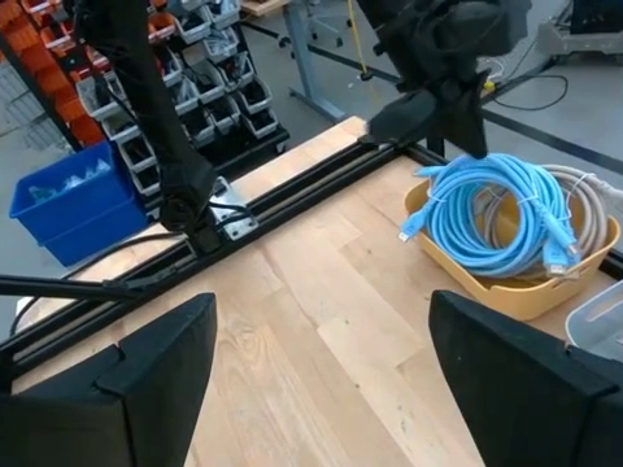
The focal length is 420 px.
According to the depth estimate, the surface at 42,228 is 2.01 metres from the camera.
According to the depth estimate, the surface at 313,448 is 0.42 metres from the camera.
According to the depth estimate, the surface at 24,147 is 3.71 metres from the camera.
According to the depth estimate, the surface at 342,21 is 3.52 metres from the camera.
